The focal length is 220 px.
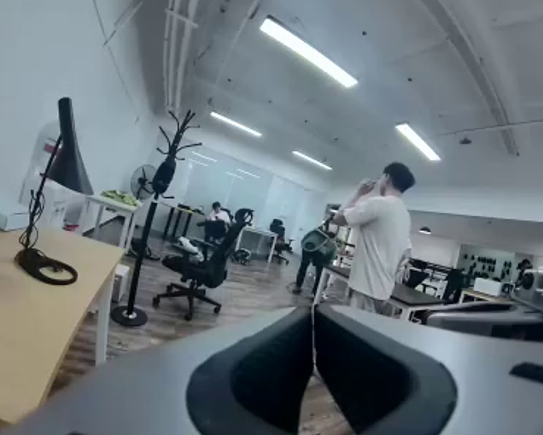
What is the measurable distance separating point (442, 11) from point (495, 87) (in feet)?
4.254

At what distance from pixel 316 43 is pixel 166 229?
4.702m

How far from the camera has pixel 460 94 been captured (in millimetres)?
2277

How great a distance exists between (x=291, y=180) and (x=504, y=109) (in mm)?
4815

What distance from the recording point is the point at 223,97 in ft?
17.659

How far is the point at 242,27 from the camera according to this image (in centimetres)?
192.6

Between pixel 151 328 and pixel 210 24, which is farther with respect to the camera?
pixel 210 24

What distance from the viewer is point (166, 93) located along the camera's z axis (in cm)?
366.5

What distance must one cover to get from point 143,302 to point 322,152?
536.7 centimetres

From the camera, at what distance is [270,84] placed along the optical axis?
4.178 meters

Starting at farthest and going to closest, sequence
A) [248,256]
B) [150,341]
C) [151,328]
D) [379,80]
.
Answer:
[248,256]
[379,80]
[151,328]
[150,341]

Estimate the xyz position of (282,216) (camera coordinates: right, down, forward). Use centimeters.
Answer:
(28.4, -1.4, 582.0)

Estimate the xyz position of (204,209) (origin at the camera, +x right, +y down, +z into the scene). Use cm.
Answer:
(-167.6, -18.7, 554.7)

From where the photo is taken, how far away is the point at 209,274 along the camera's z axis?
80.67 inches

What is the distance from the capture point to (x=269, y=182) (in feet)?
18.895

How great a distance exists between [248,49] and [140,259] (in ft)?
12.086

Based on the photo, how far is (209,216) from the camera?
17.563 feet

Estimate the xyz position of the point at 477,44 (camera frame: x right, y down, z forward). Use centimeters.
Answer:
(210.0, -178.8, 128.1)

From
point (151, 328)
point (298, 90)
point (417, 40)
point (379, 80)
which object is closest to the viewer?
point (151, 328)

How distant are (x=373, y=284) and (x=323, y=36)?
10.541ft

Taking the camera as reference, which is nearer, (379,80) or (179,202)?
(379,80)

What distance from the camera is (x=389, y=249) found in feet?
4.521

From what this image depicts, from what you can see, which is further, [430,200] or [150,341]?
[430,200]
